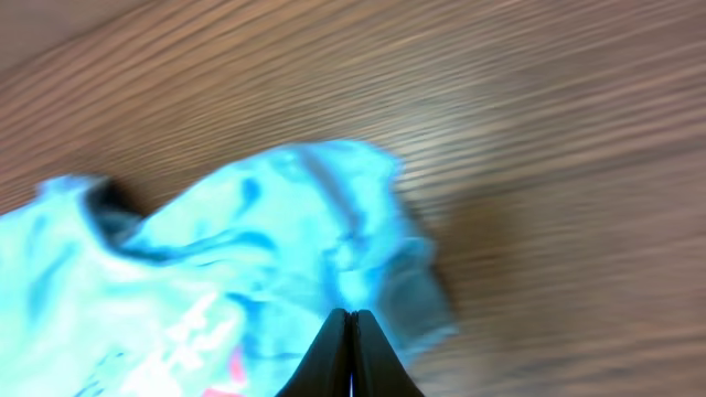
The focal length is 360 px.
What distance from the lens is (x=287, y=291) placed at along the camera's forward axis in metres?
0.20

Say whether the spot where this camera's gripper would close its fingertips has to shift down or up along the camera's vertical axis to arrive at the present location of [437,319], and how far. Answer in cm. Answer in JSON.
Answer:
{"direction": "down", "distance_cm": 2.8}

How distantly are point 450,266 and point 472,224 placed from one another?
0.02m

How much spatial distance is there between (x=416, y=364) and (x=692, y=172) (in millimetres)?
156

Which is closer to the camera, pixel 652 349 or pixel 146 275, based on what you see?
pixel 652 349

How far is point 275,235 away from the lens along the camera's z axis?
7.86 inches

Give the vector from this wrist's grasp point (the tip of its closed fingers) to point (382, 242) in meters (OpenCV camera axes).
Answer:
(0.017, -0.011, 0.091)

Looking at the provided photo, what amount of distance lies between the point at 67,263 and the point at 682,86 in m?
0.36

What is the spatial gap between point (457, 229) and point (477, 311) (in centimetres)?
4.2

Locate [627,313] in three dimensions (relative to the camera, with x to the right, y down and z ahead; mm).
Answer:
(128, 54, 163)

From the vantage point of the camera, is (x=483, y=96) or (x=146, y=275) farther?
(x=146, y=275)

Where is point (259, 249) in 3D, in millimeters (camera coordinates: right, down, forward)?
(-51, 30, 202)

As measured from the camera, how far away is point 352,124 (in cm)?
19.5

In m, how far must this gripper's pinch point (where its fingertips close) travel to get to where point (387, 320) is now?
0.10

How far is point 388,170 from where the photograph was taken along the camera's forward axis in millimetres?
190

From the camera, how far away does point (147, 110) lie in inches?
9.03

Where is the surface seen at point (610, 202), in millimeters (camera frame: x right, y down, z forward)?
(121, 3, 164)

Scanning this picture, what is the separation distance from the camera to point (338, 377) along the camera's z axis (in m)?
0.06

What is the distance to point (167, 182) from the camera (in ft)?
0.74

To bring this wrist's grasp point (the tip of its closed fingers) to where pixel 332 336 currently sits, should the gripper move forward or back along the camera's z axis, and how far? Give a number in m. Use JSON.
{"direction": "back", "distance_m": 0.020}

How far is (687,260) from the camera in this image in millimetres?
157

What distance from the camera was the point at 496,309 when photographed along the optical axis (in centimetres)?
17.8

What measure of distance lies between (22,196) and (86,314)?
0.10 metres

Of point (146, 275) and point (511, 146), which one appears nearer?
point (511, 146)

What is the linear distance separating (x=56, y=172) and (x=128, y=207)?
6.7cm
